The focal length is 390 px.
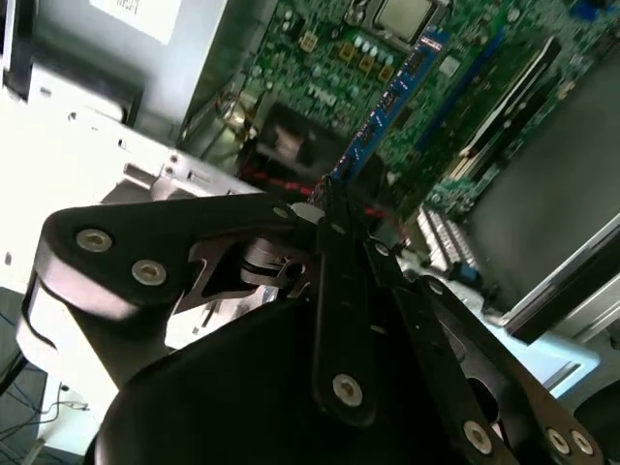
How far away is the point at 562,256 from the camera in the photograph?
0.821ft

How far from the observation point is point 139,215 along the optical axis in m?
0.088

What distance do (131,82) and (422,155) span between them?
0.765ft

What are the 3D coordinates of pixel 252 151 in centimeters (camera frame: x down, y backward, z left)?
(-4.3, -21.2, 3.1)

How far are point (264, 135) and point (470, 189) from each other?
0.224m

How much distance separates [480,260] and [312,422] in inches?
11.89

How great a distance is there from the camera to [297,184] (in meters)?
0.212

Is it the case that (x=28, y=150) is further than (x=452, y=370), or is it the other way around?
(x=28, y=150)

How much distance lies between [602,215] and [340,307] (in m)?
0.228

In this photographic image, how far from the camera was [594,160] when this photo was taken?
264 mm

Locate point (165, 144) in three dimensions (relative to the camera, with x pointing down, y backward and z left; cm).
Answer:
(-4.3, -19.6, 7.4)

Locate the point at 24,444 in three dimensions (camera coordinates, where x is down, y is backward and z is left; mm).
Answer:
(1191, -2109, 1576)

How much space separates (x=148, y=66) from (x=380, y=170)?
0.158m

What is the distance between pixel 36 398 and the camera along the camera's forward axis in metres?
1.954

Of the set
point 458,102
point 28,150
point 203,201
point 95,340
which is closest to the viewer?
point 95,340

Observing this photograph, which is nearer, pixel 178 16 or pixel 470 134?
pixel 178 16

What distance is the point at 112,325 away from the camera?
72 mm

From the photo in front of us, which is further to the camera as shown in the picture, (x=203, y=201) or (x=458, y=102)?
(x=458, y=102)

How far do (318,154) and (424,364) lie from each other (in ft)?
0.594

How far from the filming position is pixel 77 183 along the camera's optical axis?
0.397 metres

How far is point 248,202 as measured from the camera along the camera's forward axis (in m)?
0.112

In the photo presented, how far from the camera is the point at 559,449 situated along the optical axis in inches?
3.11

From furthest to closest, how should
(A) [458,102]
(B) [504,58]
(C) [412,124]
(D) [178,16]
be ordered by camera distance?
(C) [412,124], (A) [458,102], (B) [504,58], (D) [178,16]
